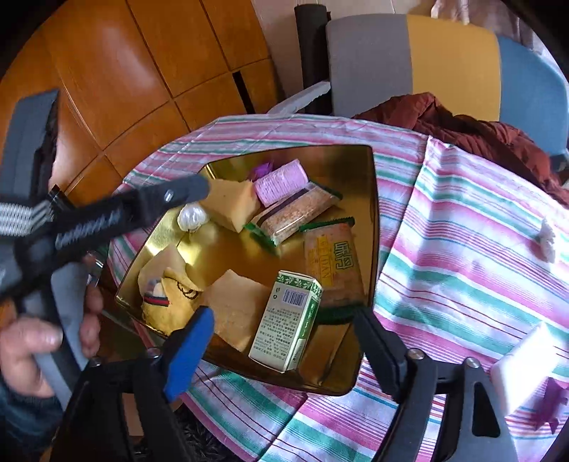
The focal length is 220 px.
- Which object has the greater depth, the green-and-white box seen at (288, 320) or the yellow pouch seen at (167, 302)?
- the yellow pouch
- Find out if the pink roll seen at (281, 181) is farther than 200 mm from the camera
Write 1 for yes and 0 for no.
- 1
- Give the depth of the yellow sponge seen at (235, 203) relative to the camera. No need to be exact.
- 253 mm
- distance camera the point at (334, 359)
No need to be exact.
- 167 mm
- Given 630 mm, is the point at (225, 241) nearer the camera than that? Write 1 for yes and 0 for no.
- 1
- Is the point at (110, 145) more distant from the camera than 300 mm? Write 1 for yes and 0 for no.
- 1
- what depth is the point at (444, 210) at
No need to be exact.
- 223 mm
